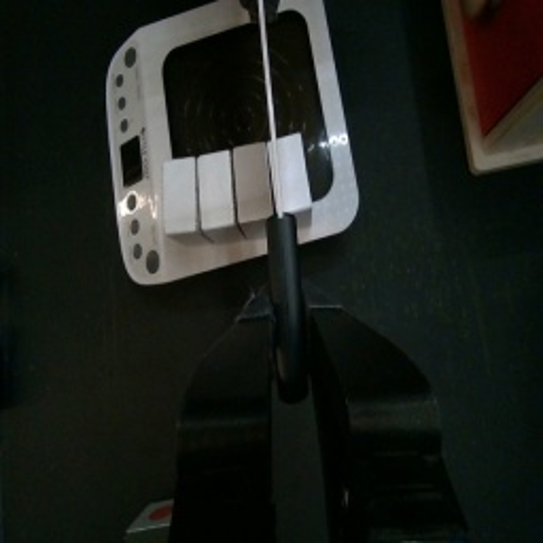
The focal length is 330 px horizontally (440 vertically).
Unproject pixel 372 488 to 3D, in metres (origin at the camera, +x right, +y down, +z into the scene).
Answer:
(0.020, 0.034, 0.069)

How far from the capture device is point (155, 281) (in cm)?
25.9

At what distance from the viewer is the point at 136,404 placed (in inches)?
10.60

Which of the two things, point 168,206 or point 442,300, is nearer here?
point 168,206

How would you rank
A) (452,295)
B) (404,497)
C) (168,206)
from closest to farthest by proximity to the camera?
(404,497)
(168,206)
(452,295)

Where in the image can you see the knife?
(272,128)

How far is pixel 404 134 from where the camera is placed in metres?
0.268

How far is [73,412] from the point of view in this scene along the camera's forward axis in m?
0.274

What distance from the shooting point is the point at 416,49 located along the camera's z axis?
0.274 meters

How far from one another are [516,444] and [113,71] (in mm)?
386

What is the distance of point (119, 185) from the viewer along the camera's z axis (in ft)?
0.910

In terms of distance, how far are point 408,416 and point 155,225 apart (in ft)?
0.760

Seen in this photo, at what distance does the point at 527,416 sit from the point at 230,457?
0.856ft

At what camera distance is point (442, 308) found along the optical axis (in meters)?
0.252

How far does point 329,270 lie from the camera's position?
0.264m

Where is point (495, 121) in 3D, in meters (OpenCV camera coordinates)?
(0.155, -0.077, 0.230)

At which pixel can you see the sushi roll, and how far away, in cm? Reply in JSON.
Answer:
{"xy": [238, 187], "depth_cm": 19.9}

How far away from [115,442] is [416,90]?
326mm
